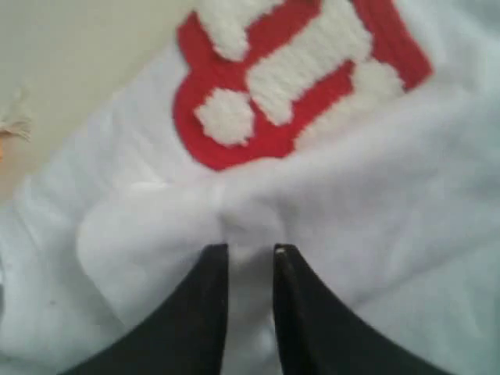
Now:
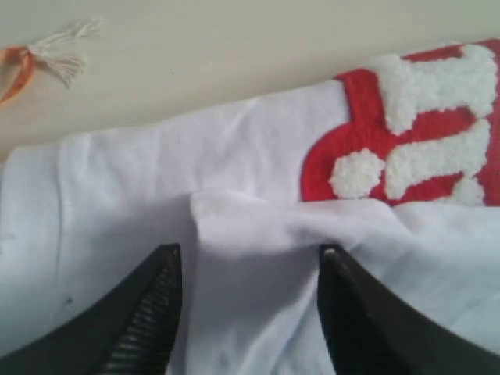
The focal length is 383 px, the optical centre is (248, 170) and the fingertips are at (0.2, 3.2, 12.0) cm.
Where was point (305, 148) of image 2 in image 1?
[167, 115]
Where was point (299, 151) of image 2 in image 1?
[164, 120]
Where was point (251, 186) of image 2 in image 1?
[146, 168]
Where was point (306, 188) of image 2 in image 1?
[189, 150]
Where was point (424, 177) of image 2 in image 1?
[302, 87]
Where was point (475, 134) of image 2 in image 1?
[330, 14]
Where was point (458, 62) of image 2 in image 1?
out of view
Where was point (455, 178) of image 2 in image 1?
[346, 70]
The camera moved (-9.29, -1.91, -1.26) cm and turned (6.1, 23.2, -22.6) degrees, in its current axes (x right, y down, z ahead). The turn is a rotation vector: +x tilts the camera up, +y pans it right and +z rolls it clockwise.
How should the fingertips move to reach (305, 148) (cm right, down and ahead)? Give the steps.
In image 1: (167, 115)
Lens distortion: small
Without the rotation = (167, 115) rotated by (-6.1, -23.2, 22.6) degrees = (12, 85)
Parallax in x = 12 − 305 = -293 px
Pixels from centre = 12 − 248 = -236 px
Depth = (focal length × move right − pixels from centre × move ahead) / parallax = (383 × (-9.29) − (-236) × (-1.26)) / (-293) = (-3558.07 − 297.36) / (-293) = -3855.43 / (-293) = 13.2 cm
Right of the camera = (x − centre x) × depth / focal length = (305 − 248) × 13.2 / 383 = 2.0 cm
Down from the camera = (y − centre y) × depth / focal length = (148 − 170) × 13.2 / 383 = -0.8 cm
From the fingertips = (right, down, depth) − fingertips = (2.0, -0.8, 13.2) − (0.2, 3.2, 12.0) = (1.8, -4.0, 1.2) cm
If I closed now, would that point be between the fingertips? no
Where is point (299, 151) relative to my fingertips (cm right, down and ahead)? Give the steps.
In image 1: (164, 120)
Lens distortion: small
Without the rotation = (164, 120) rotated by (-6.1, -23.2, 22.6) degrees = (6, 88)
Parallax in x = 6 − 299 = -293 px
Pixels from centre = 6 − 248 = -242 px
Depth = (focal length × move right − pixels from centre × move ahead) / parallax = (383 × (-9.29) − (-242) × (-1.26)) / (-293) = (-3558.07 − 304.92) / (-293) = -3862.99 / (-293) = 13.2 cm
Right of the camera = (x − centre x) × depth / focal length = (299 − 248) × 13.2 / 383 = 1.8 cm
Down from the camera = (y − centre y) × depth / focal length = (151 − 170) × 13.2 / 383 = -0.7 cm
From the fingertips = (right, down, depth) − fingertips = (1.8, -0.7, 13.2) − (0.2, 3.2, 12.0) = (1.6, -3.9, 1.2) cm
If I closed now, would that point be between the fingertips? no
